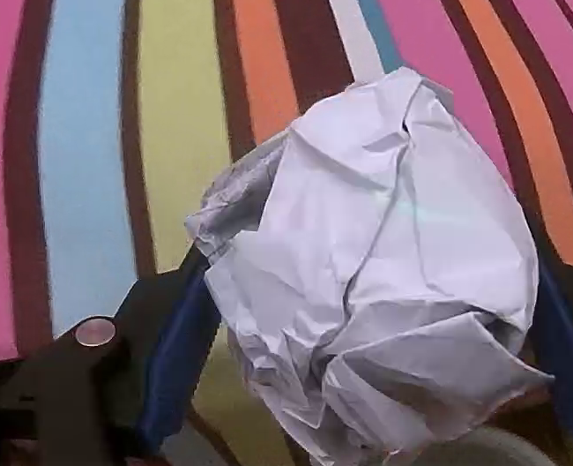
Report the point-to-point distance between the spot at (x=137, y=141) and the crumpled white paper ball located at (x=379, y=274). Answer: 129 mm
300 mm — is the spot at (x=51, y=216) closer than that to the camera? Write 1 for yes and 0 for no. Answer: 1
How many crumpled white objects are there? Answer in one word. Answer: One
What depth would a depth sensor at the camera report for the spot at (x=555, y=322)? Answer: 79 mm
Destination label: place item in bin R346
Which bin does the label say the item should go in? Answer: Bin R346
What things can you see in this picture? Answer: A crumpled white ball, dark and blue gripper fingers, and a multicolored striped surface.
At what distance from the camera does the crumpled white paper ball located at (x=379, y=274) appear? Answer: 77 mm
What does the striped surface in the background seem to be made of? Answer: Fabric or cloth
